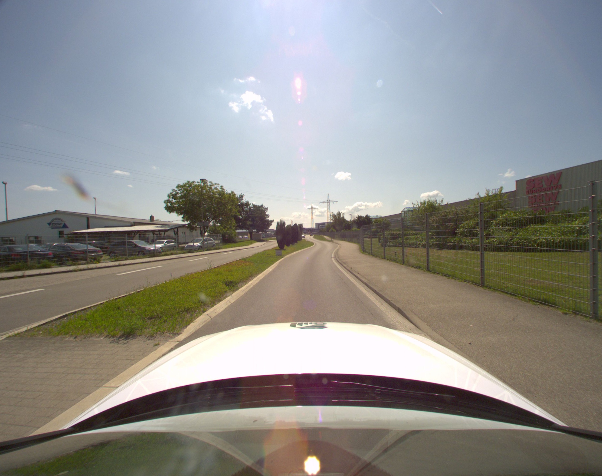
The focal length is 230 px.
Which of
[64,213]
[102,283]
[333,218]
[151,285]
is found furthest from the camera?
[333,218]

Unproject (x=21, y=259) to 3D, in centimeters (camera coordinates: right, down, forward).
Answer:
(-1561, 121, 1239)

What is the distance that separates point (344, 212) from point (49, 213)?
65.1 meters

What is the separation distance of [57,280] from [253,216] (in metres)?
51.8

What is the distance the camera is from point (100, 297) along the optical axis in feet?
20.1

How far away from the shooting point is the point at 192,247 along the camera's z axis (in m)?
25.8

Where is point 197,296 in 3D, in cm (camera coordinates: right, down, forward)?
(-256, 140, 538)

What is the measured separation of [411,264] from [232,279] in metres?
7.21

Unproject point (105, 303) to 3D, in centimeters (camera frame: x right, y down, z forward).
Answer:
(-460, 151, 519)

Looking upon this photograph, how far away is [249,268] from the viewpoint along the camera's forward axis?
32.3 ft

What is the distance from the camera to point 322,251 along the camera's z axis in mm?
21618

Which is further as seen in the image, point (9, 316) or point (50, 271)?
point (50, 271)

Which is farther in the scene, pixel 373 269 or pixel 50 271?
pixel 50 271

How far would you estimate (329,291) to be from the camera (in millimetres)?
6162

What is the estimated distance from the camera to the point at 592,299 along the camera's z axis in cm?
408

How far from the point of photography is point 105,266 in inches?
536

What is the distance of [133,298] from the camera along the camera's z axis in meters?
5.42

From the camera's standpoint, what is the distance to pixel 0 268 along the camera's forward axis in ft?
38.7

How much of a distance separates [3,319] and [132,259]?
47.8 feet

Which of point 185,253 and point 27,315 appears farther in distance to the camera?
point 185,253

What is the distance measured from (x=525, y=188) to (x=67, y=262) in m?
73.4

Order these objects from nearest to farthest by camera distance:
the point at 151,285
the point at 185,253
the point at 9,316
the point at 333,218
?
1. the point at 9,316
2. the point at 151,285
3. the point at 185,253
4. the point at 333,218

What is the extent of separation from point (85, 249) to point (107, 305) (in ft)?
46.7
